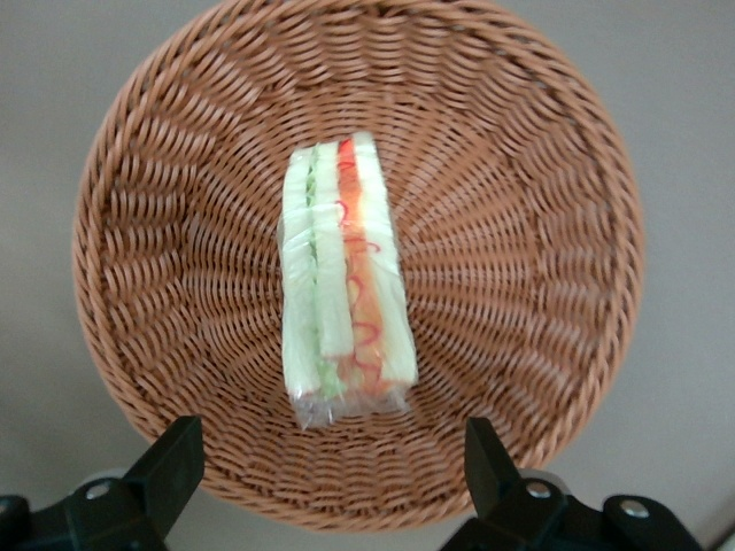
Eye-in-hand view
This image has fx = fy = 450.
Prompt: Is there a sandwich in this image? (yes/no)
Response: yes

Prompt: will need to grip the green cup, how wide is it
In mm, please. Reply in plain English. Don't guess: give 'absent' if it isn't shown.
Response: absent

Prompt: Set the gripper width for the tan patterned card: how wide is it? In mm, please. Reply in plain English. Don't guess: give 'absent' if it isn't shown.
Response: absent

